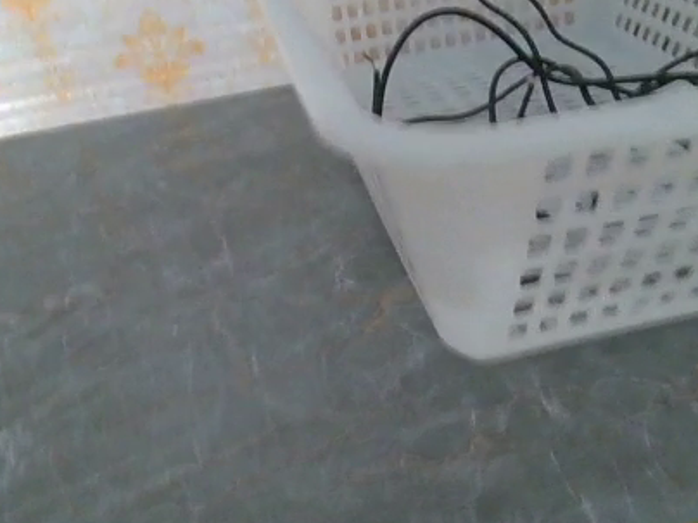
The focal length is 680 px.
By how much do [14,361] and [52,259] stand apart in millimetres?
75

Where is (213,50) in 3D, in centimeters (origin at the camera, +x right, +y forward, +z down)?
(-9.3, 46.9, -14.4)

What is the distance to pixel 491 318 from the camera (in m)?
0.215

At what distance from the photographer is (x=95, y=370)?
25.9cm

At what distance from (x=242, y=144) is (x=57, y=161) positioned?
0.121 metres

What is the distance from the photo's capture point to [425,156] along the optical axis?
150 millimetres

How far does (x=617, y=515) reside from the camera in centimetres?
18.6

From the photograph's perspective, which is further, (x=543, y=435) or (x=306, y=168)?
(x=306, y=168)

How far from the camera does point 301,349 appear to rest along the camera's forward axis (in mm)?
257

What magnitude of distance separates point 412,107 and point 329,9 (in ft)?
0.293

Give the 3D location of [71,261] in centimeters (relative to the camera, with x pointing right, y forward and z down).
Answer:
(-13.6, 32.6, 0.0)

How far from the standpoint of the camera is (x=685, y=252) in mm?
205

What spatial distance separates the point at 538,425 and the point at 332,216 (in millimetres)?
155

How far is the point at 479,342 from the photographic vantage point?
0.752 ft

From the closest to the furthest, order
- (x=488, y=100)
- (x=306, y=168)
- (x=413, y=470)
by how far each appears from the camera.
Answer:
(x=413, y=470) → (x=306, y=168) → (x=488, y=100)

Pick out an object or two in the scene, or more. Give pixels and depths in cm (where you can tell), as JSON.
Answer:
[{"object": "white basket", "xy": [596, 242], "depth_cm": 19.0}, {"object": "black cables", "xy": [536, 61]}]

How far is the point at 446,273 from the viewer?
206 millimetres
